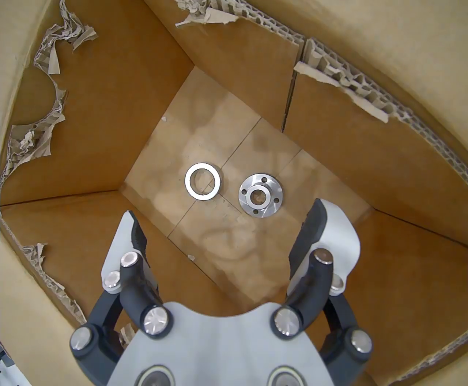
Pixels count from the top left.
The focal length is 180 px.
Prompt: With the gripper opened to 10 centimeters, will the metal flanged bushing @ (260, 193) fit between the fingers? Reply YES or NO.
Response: YES

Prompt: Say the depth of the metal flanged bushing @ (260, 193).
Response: 0.233 meters

